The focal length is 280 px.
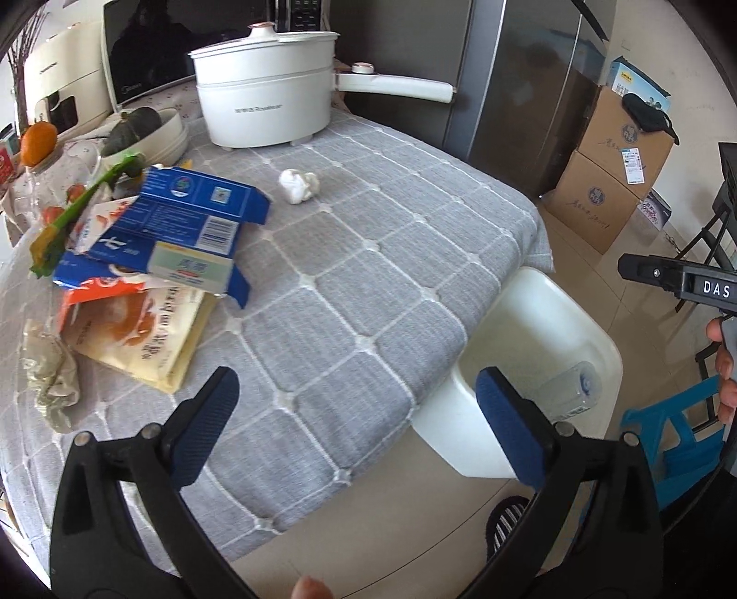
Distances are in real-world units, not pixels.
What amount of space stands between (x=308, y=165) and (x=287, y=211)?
103 mm

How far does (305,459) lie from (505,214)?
0.333 meters

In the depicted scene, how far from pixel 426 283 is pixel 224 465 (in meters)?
0.207

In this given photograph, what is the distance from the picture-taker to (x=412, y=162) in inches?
14.25

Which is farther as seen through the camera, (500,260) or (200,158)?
(200,158)

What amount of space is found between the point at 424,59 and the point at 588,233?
87.3 centimetres

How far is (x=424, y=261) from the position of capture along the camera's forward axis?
0.252 meters

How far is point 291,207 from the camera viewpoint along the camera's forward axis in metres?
0.288

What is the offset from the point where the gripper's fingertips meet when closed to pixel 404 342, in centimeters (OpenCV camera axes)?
(3.5, 0.2, 7.1)

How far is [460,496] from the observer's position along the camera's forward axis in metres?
0.366

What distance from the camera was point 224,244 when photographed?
21.9 cm

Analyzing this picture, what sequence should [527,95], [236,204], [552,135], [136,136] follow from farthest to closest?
[552,135] → [527,95] → [136,136] → [236,204]

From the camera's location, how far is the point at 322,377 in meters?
0.182

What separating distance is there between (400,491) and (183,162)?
63.3 centimetres

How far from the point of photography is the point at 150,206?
200 millimetres

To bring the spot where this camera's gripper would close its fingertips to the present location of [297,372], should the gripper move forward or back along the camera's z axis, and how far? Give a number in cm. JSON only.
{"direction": "forward", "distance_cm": 5.2}

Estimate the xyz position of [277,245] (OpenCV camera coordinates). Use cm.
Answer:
(-7.3, -4.2, 25.3)

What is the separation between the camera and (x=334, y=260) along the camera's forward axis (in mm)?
246

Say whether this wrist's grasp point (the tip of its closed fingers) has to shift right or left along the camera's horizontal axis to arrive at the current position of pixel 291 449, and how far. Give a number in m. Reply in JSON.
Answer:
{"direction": "left", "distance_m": 0.040}

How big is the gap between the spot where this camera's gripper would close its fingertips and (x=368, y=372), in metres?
0.061

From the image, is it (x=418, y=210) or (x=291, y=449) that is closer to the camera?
(x=291, y=449)

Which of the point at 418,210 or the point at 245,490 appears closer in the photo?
the point at 245,490

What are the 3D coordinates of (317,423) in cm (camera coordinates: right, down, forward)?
(-2.5, 8.3, 16.4)

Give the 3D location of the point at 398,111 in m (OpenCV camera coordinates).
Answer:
(0.102, -0.439, 0.586)

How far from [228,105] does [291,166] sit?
13.2cm

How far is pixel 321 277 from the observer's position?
233 millimetres

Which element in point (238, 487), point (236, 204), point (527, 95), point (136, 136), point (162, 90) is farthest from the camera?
point (527, 95)
